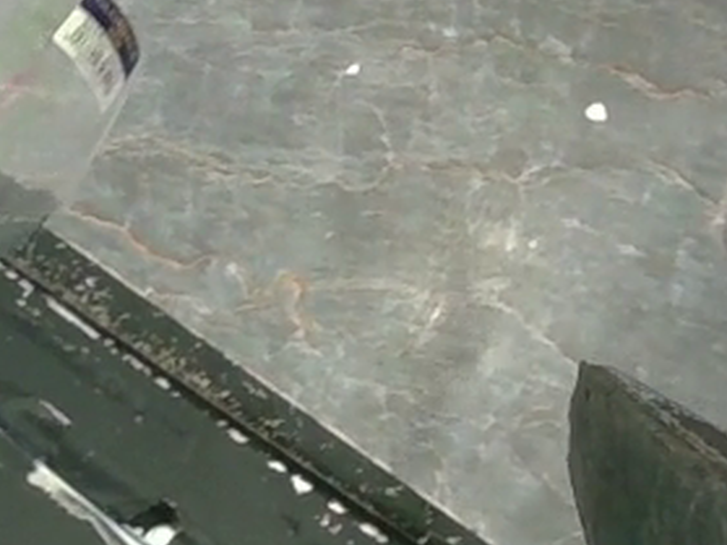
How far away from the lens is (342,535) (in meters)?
0.420

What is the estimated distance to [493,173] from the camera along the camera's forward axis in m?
0.420

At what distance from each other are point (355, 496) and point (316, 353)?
0.185ft

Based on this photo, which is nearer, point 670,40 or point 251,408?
point 670,40

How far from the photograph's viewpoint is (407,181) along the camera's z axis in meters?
0.432

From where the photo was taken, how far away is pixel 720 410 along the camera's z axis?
379mm

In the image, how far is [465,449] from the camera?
16.10 inches

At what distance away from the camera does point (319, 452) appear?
430mm

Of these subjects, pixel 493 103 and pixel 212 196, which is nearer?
pixel 493 103

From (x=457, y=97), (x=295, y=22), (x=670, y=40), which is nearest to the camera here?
(x=670, y=40)

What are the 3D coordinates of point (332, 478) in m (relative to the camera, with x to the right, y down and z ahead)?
(-0.013, 0.078, 0.427)

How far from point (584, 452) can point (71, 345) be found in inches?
14.46

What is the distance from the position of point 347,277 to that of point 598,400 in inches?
11.66

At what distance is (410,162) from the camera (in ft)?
1.421

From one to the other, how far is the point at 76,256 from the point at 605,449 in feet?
1.279

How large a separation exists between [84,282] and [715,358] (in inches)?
10.33

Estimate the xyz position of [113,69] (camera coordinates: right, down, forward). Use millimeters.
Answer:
(-67, -54, 296)

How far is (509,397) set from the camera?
406 millimetres

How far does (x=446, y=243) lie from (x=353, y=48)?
0.090 m

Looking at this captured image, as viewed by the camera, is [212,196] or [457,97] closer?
[457,97]

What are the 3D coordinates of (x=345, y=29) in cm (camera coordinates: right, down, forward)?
(-0.8, -9.7, 45.2)

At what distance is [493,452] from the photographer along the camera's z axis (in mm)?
405

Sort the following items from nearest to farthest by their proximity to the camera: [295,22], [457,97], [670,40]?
1. [670,40]
2. [457,97]
3. [295,22]
